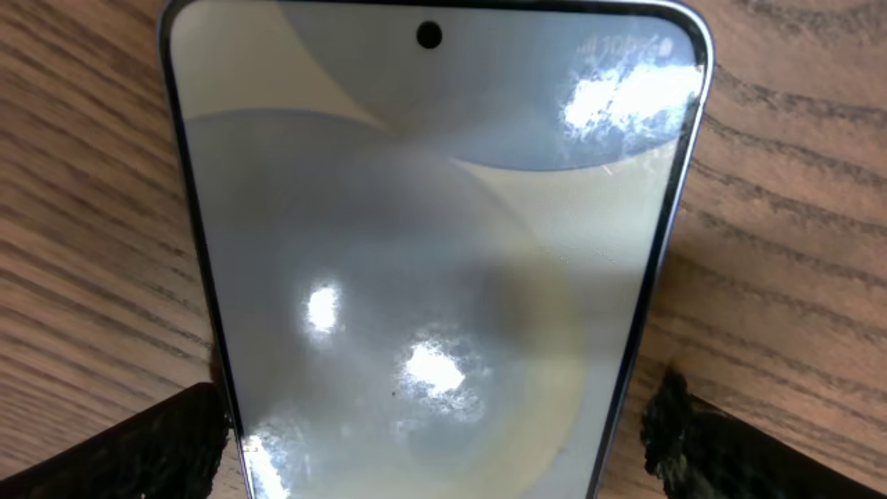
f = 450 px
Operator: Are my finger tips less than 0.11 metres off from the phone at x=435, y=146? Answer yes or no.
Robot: yes
